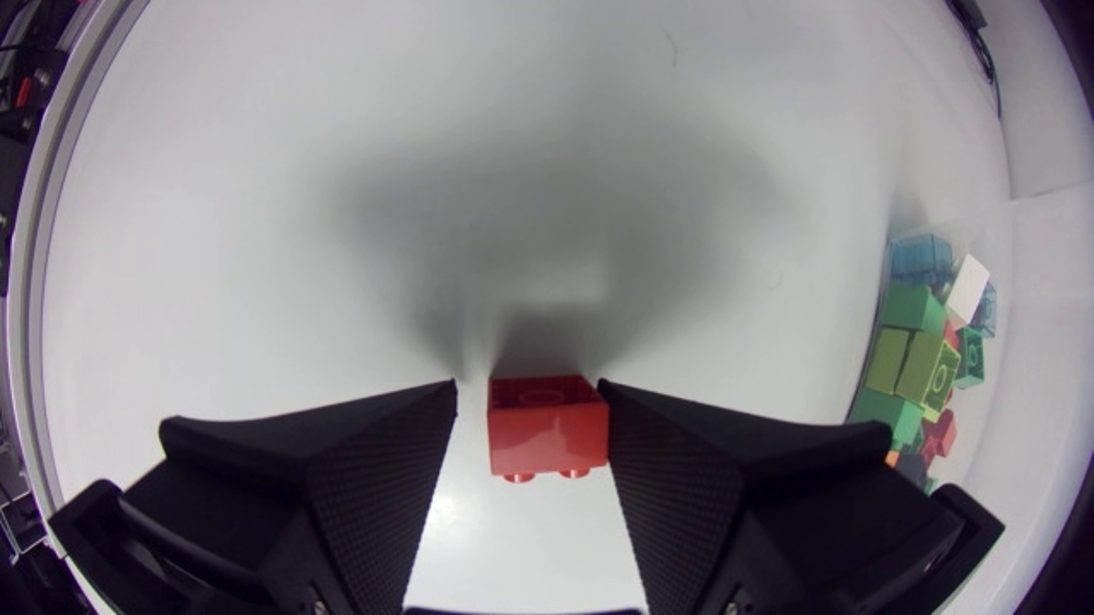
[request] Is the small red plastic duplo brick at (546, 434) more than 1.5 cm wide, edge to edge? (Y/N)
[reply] Y
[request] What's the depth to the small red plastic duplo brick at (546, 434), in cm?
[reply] I'd say 10 cm.
